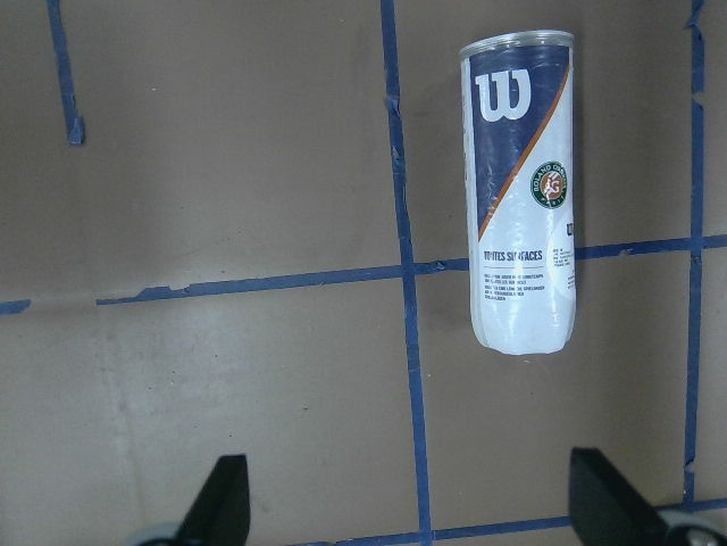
### The tennis ball bucket at pixel 519,192 — depth, in inches?
Approximately 13.7 inches.

### The spot at 243,159 — depth, in inches?
Approximately 15.9 inches.

### The spot at 318,109 — depth, in inches?
Approximately 15.7 inches.

### The spot at 60,425 — depth, in inches?
Approximately 17.1 inches.

### The spot at 233,21 — depth, in inches?
Approximately 15.2 inches.

### The spot at 208,263 — depth, in inches?
Approximately 16.4 inches.

### Is it more than 40 inches from the camera to the spot at 30,296?
nope

